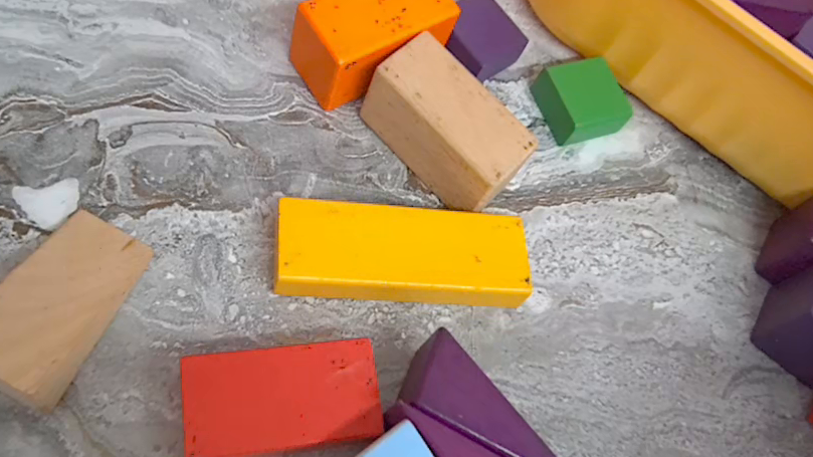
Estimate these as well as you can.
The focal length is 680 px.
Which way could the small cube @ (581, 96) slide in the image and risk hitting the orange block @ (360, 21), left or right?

Left

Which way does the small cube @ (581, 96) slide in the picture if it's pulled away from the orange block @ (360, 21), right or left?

Right

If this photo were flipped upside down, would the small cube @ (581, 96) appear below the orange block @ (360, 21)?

No

